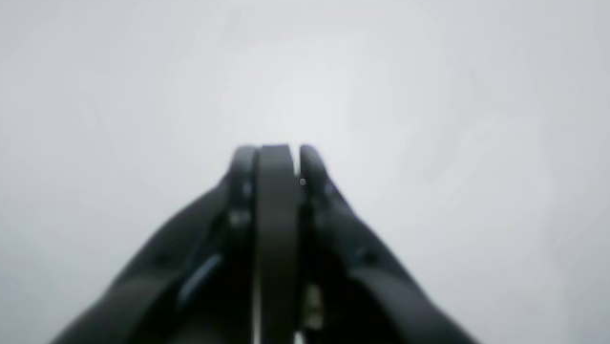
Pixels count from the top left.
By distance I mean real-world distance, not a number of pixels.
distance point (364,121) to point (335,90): 0.016 m
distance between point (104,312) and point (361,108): 0.147 m
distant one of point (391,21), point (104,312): Point (391,21)
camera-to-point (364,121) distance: 0.201 m
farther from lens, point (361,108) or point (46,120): Point (361,108)
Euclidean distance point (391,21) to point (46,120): 0.134 m
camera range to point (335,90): 0.201 m
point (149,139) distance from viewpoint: 0.178 m
